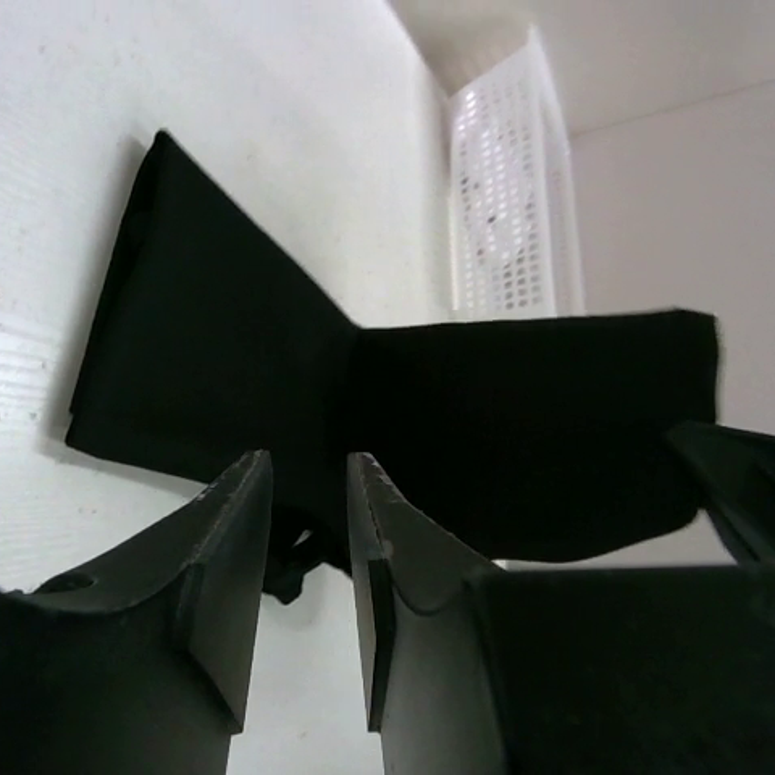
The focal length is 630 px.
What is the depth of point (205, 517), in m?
0.100
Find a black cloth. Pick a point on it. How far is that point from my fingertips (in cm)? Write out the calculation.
Where the fingertips would meet: at (305, 466), depth ≈ 14.9 cm
Black cloth: at (519, 431), depth ≈ 30.4 cm
Forward = object depth - fingertip depth = 30.4 - 14.9 = 15.5 cm
Right of the fingertips ≈ 9.8 cm
Down from the fingertips ≈ 0.1 cm
Distance = √(forward² + right² + down²) = √(15.5² + 9.8² + 0.1²) = 18.3 cm
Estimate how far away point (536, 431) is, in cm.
29.7
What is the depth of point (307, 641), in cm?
36.8
